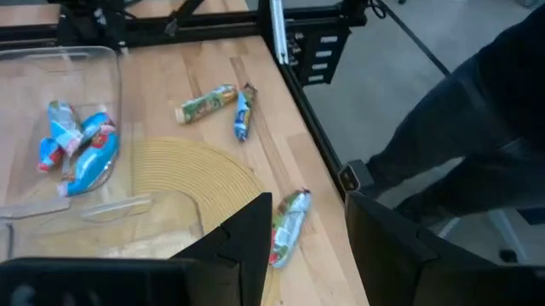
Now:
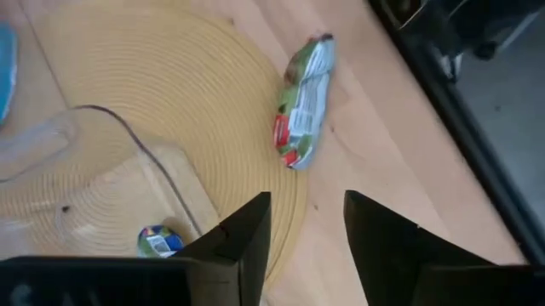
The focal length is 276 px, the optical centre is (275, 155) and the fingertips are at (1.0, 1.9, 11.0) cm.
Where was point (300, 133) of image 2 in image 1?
[281, 244]
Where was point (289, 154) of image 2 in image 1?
[271, 254]
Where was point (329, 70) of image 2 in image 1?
[305, 211]
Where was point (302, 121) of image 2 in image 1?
[284, 237]
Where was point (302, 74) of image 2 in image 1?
[289, 208]
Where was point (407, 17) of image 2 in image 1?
[352, 191]
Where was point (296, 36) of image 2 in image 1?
[288, 187]
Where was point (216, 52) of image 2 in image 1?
[238, 183]
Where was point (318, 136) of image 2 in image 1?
[291, 249]
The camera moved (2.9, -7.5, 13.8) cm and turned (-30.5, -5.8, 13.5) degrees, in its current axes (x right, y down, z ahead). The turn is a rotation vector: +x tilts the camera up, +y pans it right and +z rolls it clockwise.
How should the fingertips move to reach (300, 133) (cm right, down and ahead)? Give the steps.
In image 1: (281, 244)
Lens distortion: small
With the camera's turn undone = (281, 244) rotated by (30.5, 5.8, -13.5) degrees = (312, 87)
Disparity in y = 87 - 133 = -46 px
Pixels from centre = 87 - 155 = -68 px
Depth = (focal length · move down - pixels from centre · move ahead) / disparity = (276 · (-7.5) - (-68) · 13.8) / (-46) = (-2070 - (-938.4)) / (-46) = -1131.6 / (-46) = 24.6 cm
Right of the camera = (x - centre x) · depth / focal length = (300 - 275) · 24.6 / 276 = 2.2 cm
Down from the camera = (y - centre y) · depth / focal length = (133 - 155) · 24.6 / 276 = -2.0 cm
Offset = (right, down, depth) - fingertips = (2.2, -2.0, 24.6) - (1.0, 1.9, 11.0) = (1.2, -3.9, 13.6) cm
Would closing now pinch that exact spot? no
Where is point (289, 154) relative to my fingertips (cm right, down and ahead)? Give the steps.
In image 1: (271, 254)
Lens distortion: small
With the camera's turn undone = (271, 254) rotated by (30.5, 5.8, -13.5) degrees = (304, 99)
Disparity in y = 99 - 154 = -55 px
Pixels from centre = 99 - 155 = -56 px
Depth = (focal length · move down - pixels from centre · move ahead) / disparity = (276 · (-7.5) - (-56) · 13.8) / (-55) = (-2070 - (-772.8)) / (-55) = -1297.2 / (-55) = 23.6 cm
Right of the camera = (x - centre x) · depth / focal length = (289 - 275) · 23.6 / 276 = 1.2 cm
Down from the camera = (y - centre y) · depth / focal length = (154 - 155) · 23.6 / 276 = -0.1 cm
Offset = (right, down, depth) - fingertips = (1.2, -0.1, 23.6) - (1.0, 1.9, 11.0) = (0.2, -2.0, 12.6) cm
Would closing now pinch that exact spot? no
